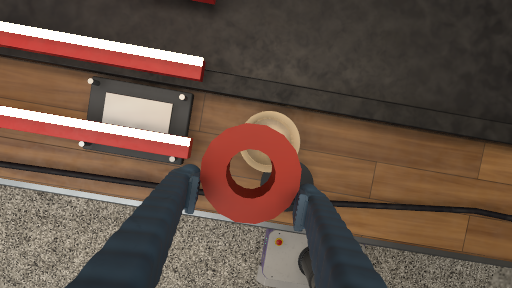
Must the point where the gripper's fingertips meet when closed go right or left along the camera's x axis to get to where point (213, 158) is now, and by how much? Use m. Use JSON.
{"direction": "left", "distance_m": 0.036}

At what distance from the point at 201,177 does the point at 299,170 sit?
0.347 feet

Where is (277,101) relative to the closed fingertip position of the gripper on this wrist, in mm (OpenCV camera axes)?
(72, -180, 472)

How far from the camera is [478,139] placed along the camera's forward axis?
809 millimetres

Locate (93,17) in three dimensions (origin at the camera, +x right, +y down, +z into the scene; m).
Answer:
(-0.478, -0.372, 0.785)

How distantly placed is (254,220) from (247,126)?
0.102 m

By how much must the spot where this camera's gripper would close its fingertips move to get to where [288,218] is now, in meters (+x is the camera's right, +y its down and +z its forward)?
(0.113, 0.179, 0.552)

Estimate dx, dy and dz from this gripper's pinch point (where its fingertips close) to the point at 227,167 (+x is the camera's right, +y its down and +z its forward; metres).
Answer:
(-0.022, -0.032, 0.000)

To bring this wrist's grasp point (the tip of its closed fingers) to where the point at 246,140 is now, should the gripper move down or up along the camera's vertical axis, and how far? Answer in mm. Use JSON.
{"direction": "up", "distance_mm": 62}

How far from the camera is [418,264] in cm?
179.7

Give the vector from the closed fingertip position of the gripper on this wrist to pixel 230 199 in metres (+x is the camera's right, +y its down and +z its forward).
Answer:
(-0.018, 0.002, -0.009)

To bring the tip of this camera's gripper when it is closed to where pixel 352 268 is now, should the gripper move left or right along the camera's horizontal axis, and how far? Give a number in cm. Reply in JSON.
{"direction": "right", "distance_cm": 5.4}

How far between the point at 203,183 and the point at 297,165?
0.103 meters

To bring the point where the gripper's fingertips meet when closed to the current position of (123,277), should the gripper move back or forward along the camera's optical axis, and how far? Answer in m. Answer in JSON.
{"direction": "back", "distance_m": 0.209}

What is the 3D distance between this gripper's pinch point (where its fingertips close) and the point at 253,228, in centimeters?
155.0

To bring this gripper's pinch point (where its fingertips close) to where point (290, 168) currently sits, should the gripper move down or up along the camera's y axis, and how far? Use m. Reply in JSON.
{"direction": "up", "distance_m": 0.031}

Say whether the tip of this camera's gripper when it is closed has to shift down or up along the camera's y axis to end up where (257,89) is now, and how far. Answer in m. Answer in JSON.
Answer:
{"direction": "up", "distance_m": 0.214}

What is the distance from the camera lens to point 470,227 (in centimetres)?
86.2

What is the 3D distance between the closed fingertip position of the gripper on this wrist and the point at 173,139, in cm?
48.2

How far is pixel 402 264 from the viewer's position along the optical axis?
5.890 feet
